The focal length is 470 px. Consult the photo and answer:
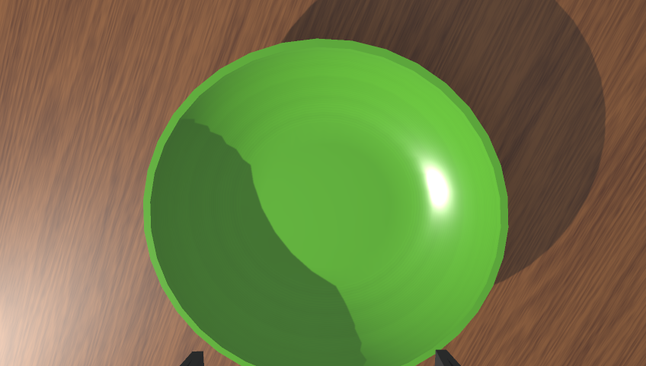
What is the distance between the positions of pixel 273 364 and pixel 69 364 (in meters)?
0.123

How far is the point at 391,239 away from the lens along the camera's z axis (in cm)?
22.7

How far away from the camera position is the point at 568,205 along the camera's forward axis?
223mm

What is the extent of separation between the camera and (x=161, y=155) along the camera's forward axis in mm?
192

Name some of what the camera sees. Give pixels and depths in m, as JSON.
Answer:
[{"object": "bowl", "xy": [325, 208], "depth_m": 0.225}]

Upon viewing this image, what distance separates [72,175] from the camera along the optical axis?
23.2cm

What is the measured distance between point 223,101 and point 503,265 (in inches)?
6.01

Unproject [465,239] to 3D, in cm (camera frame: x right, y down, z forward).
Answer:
(6.3, 2.5, 20.9)

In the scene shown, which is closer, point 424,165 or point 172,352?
point 424,165

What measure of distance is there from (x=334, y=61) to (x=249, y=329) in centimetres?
12.8

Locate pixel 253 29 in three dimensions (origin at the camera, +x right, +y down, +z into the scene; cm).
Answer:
(-3.1, -6.8, 21.1)

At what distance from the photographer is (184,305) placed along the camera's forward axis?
210 mm

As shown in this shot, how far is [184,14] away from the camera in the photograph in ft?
0.690

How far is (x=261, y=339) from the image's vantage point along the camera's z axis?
0.223 metres

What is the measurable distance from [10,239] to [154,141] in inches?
3.70

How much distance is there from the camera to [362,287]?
232 mm

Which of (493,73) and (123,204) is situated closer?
(493,73)
